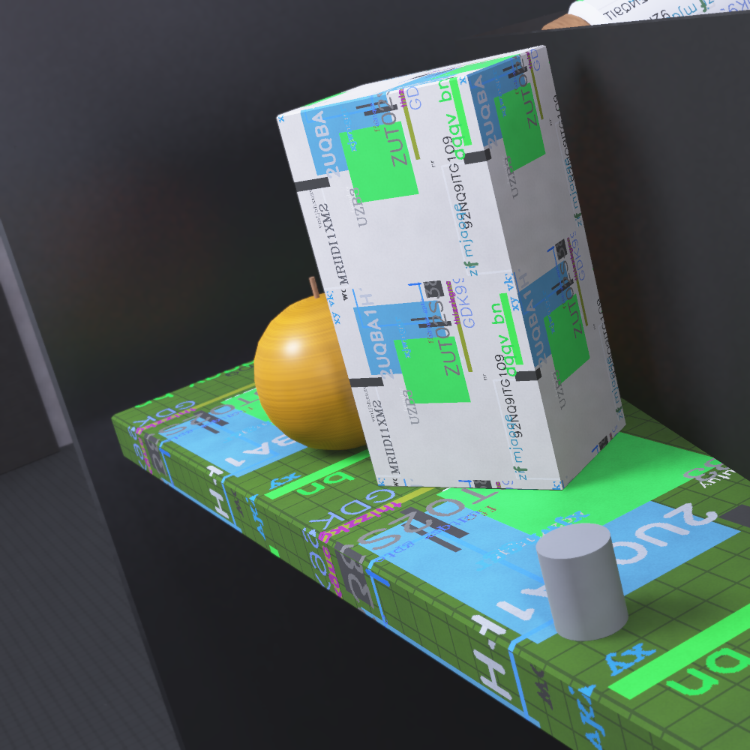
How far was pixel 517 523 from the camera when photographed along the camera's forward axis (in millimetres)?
476

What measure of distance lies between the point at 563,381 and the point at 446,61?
51.2 centimetres

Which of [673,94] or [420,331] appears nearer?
[673,94]

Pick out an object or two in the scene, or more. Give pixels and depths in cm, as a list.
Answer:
- cap (582, 581): 37.6 cm

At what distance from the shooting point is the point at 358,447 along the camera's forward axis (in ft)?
1.983

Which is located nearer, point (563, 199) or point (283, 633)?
point (563, 199)

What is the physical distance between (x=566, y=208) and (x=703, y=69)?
0.116 meters

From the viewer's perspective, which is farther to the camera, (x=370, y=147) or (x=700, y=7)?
(x=700, y=7)

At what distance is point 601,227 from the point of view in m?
0.533

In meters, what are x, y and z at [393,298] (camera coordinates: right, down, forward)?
(0.007, -0.031, 0.504)

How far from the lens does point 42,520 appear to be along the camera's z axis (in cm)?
311.9

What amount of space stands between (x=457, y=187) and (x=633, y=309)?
0.107 metres

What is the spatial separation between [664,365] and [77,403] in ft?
1.537

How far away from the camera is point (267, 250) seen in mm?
899

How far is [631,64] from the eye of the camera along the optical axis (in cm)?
44.9

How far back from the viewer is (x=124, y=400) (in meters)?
0.863

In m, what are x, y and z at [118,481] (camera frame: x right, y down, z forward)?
(-0.181, 0.075, 0.869)

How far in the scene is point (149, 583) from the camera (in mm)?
891
